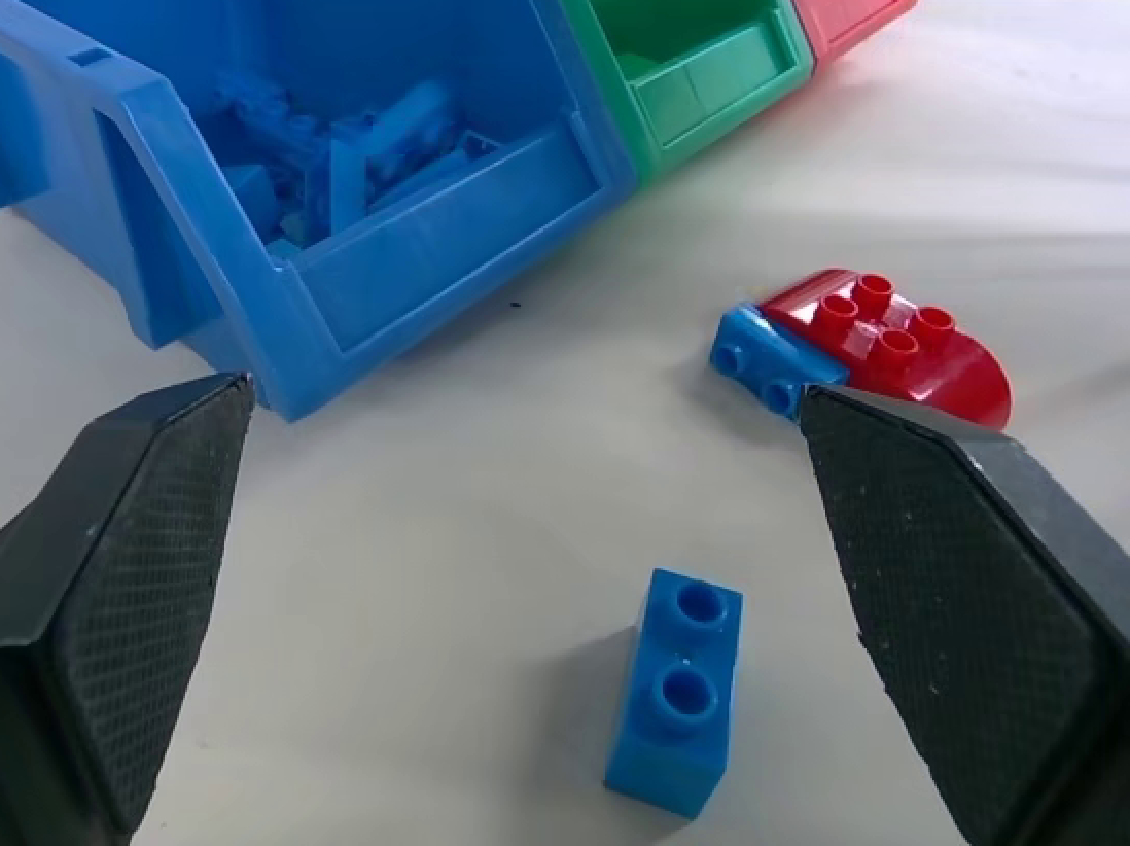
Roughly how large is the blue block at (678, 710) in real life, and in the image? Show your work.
Actual span ≈ 3.6 cm
Opposite edges: (658, 805), (707, 582)
Span in the image = √((707 − 658)² + (805 − 582)²) = 228 px
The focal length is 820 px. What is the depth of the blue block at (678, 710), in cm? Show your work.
Depth = focal length × actual span ÷ span in the image = 820 × 3.6 ÷ 228 = 12.9 cm
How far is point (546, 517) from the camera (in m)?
0.17
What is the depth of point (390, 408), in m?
0.20
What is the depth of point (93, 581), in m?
0.06
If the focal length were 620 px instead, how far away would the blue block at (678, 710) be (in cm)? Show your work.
Depth = focal length × actual span ÷ span in the image = 620 × 3.6 ÷ 228 = 9.8 cm
